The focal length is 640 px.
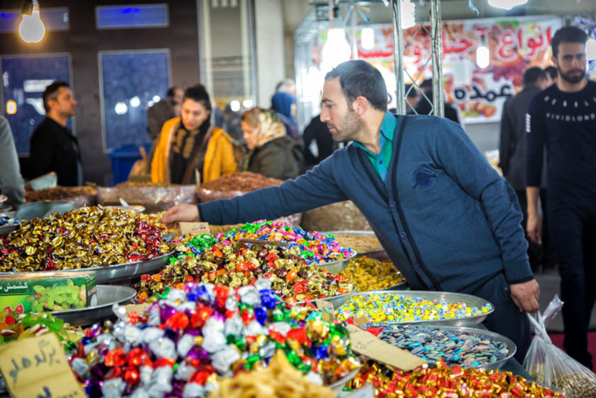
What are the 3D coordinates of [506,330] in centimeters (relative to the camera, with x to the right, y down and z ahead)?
(74, 47, 228)

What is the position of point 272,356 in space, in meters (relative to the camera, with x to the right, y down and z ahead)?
(-0.04, 0.26, 1.05)

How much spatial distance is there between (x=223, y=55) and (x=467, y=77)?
12.6ft

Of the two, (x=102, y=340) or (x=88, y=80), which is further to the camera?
(x=88, y=80)

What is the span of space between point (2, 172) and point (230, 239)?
7.06 feet

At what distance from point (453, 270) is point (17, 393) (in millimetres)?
1571

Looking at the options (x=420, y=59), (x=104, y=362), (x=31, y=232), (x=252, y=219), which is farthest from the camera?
(x=420, y=59)

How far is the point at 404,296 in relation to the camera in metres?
2.06

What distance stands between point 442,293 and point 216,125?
8.54 m

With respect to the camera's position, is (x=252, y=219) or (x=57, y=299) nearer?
(x=57, y=299)

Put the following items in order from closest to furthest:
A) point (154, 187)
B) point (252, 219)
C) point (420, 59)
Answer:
1. point (252, 219)
2. point (154, 187)
3. point (420, 59)

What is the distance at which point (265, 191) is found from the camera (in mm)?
2611

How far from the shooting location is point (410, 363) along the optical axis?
1354 millimetres

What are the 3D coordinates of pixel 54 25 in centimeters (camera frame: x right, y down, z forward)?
(-378, -269, 990)

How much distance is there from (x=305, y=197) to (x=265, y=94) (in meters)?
8.22

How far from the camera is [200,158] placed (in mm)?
4801

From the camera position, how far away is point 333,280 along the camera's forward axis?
1.81 meters

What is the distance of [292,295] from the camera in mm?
1680

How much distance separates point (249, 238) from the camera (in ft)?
7.24

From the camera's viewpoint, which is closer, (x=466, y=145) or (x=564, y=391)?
(x=564, y=391)

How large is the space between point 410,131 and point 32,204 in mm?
1651

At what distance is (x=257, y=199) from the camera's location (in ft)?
8.50

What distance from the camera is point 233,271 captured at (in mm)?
1772
